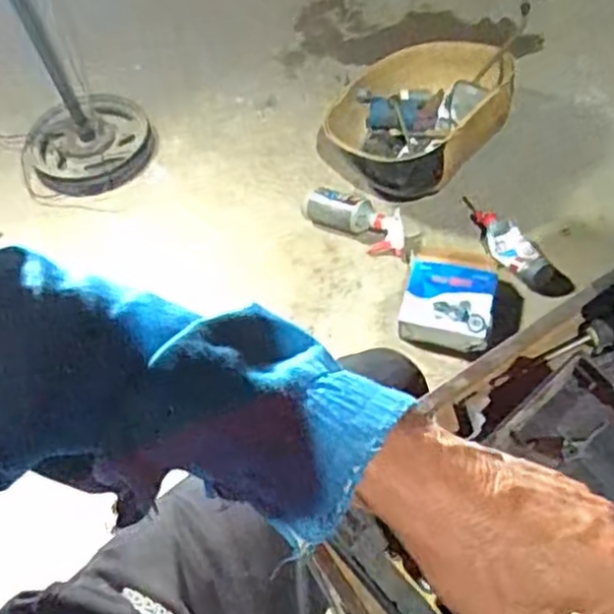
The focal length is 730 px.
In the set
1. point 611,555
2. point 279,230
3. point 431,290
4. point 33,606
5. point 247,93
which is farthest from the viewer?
point 247,93

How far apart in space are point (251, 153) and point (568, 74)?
74.0 cm

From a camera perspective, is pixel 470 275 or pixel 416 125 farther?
pixel 416 125

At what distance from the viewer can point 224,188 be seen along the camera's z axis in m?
1.520

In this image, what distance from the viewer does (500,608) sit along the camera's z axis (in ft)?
0.984

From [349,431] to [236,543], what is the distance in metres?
0.302

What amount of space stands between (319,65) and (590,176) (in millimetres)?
721

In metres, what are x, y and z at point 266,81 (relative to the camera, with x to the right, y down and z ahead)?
(-0.097, -0.540, 1.752)

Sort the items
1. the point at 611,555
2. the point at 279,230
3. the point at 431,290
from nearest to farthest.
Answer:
1. the point at 611,555
2. the point at 431,290
3. the point at 279,230

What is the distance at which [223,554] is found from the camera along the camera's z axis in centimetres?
56.0

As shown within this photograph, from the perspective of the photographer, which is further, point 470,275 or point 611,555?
point 470,275

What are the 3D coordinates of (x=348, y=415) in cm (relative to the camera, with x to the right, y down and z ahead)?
(1.8, 4.5, 30.5)

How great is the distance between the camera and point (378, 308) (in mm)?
1375

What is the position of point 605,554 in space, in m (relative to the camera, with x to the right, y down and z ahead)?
(0.119, 0.099, 0.287)

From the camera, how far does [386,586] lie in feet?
1.284

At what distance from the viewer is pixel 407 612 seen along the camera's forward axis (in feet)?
1.268

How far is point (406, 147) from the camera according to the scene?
4.937 ft

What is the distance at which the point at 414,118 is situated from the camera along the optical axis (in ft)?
5.082

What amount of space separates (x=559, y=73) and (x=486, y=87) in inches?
9.88

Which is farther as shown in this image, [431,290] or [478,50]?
[478,50]

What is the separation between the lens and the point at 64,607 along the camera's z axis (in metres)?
0.533

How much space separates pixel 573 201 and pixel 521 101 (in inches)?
11.22

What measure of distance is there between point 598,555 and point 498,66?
1359mm
